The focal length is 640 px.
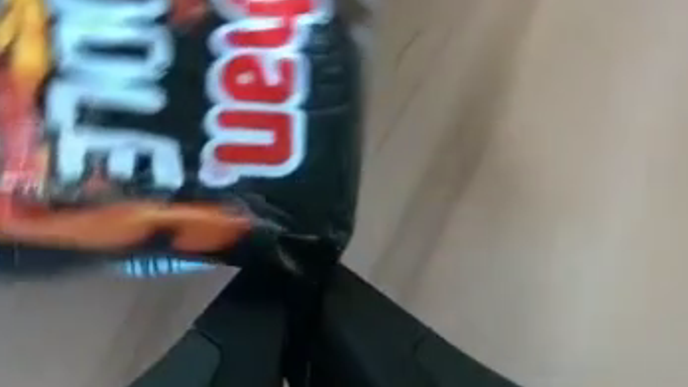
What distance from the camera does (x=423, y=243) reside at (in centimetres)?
13.8

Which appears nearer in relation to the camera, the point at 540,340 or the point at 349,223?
the point at 349,223

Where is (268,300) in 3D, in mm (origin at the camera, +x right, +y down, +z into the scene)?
(-10, 14, 83)

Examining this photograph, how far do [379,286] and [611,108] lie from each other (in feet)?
0.224

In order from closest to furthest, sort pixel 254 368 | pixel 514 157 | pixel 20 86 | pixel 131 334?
pixel 254 368 < pixel 20 86 < pixel 131 334 < pixel 514 157

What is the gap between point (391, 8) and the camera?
0.152 meters

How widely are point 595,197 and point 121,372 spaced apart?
0.346ft

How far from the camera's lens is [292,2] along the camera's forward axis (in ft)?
0.299

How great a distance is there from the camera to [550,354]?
0.137m

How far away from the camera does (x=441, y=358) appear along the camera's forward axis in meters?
0.071

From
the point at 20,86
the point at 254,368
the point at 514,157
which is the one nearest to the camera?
the point at 254,368

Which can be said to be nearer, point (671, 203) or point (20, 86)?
point (20, 86)

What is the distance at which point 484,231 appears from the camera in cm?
14.1

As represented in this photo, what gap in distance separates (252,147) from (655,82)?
0.364ft

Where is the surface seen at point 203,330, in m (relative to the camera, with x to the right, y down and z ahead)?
(-0.016, 0.016, 0.073)

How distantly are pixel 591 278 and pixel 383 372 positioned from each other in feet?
0.289

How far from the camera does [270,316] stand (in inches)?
3.08

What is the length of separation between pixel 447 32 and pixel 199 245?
9.1 centimetres

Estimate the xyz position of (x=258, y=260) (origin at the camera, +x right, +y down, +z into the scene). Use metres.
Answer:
(-0.012, 0.009, 0.088)

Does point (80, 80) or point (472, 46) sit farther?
point (472, 46)

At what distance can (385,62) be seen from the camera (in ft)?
0.484

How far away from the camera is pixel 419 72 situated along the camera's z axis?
0.149 m

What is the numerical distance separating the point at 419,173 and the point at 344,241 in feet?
0.180
